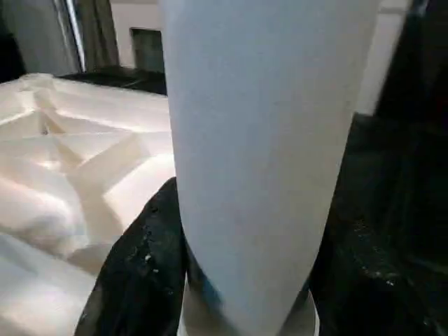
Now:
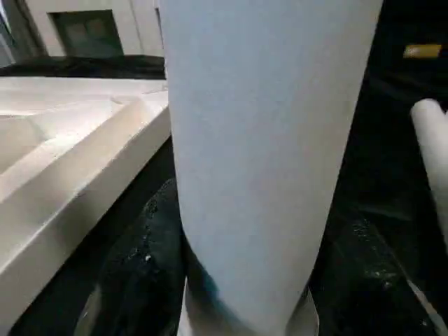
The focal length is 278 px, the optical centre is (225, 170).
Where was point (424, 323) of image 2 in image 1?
on the gripper
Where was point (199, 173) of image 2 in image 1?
moved
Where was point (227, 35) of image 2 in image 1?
out of view
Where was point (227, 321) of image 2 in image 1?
moved
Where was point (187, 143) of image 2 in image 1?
moved
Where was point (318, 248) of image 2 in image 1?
on the gripper
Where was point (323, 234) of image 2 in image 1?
on the gripper
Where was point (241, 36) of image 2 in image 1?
out of view
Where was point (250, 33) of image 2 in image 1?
out of view
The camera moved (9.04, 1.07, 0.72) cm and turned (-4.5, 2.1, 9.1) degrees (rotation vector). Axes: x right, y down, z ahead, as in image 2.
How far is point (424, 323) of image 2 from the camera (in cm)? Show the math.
Same point in image 1: it moves with the camera, so can't triangulate
Depth ≈ 5.2 cm
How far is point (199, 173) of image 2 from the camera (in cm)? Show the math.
Same point in image 1: it moved, so can't triangulate
Depth ≈ 6.0 cm
